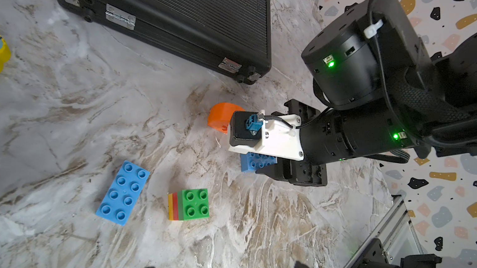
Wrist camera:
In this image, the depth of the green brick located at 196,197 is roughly 0.239 m.
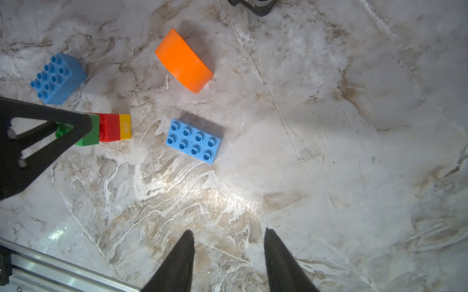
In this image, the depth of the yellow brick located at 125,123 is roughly 0.222 m.
